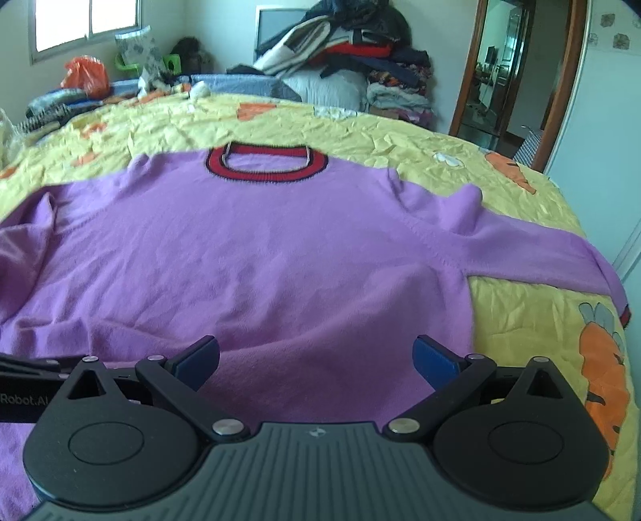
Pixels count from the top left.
Input: Need the closer of the doorway at pixel 513,79 and the purple sweater at pixel 259,256 to the camera.
Output: The purple sweater, it seems.
Input: How far does the bedspread at pixel 541,321 lie from the point of view of this shot?
Output: About 9.4 in.
Input: The point at 544,134 — depth?
Output: Close to 38.5 in.
Input: Does the point at 440,236 appear closer to the camera than the point at 268,332 in this picture? True or false?
Output: false
Input: Give me the range from the camera to the point at 129,65.
Output: Maybe 64.4 in.
